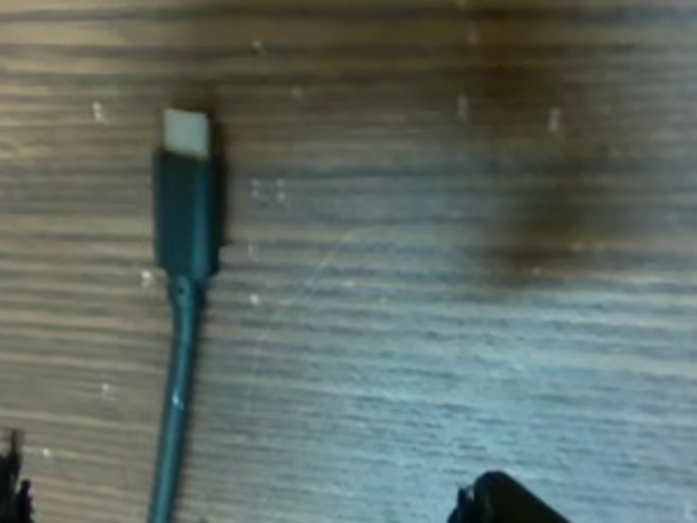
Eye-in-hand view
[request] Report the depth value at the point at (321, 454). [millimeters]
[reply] ~141mm.
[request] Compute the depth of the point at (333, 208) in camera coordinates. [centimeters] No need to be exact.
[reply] ~12cm.
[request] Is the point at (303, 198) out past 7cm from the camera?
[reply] Yes.
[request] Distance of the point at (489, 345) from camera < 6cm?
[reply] No.
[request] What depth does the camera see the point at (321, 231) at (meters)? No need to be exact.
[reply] ~0.12m.
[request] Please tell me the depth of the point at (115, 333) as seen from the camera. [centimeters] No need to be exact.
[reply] ~14cm.
